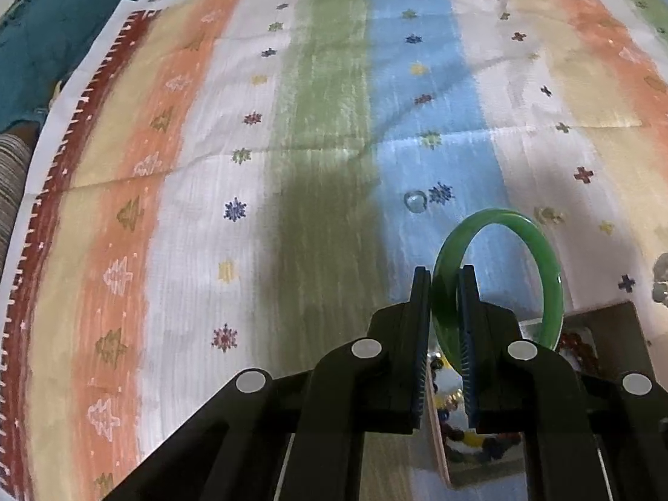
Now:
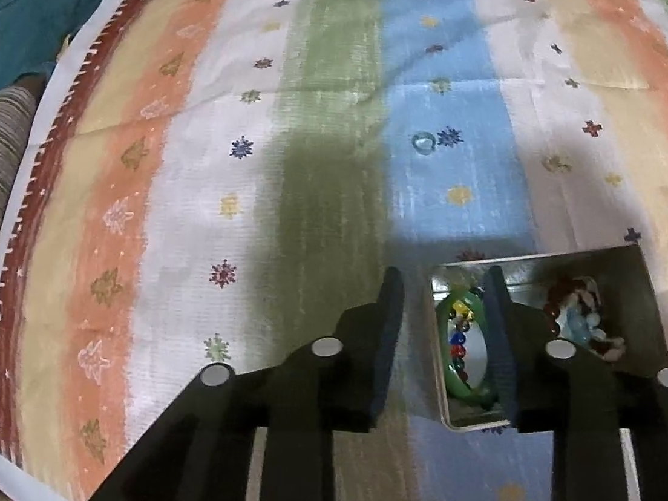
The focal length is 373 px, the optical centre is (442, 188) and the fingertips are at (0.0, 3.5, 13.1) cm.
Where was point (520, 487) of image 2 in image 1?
out of view
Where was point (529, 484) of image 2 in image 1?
out of view
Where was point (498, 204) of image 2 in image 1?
[492, 262]
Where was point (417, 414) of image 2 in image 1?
[421, 467]
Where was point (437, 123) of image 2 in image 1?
[428, 180]
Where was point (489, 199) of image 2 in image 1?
[483, 258]
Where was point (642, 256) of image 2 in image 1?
[635, 307]
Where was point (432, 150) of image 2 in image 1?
[424, 208]
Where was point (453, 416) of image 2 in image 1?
[452, 475]
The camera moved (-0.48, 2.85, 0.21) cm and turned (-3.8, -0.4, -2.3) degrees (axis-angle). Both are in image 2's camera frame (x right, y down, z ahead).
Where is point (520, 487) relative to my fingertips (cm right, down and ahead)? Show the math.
In image 1: out of view, so can't triangulate
Estimated depth ≈ 18.1 cm
Right of the camera ≈ 5.0 cm
Down from the camera ≈ 19.5 cm
Offset = (right, down, depth) - fingertips = (5.0, 19.5, 18.1) - (0.0, 3.5, 13.1) = (5.0, 16.0, 5.0) cm
Is that point where the fingertips would close? no
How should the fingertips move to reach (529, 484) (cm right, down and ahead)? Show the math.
In image 1: out of view, so can't triangulate
Estimated depth ≈ 18.3 cm
Right of the camera ≈ 5.7 cm
Down from the camera ≈ 19.5 cm
Offset = (right, down, depth) - fingertips = (5.7, 19.5, 18.3) - (0.0, 3.5, 13.1) = (5.7, 16.0, 5.2) cm
Is that point where the fingertips would close? no
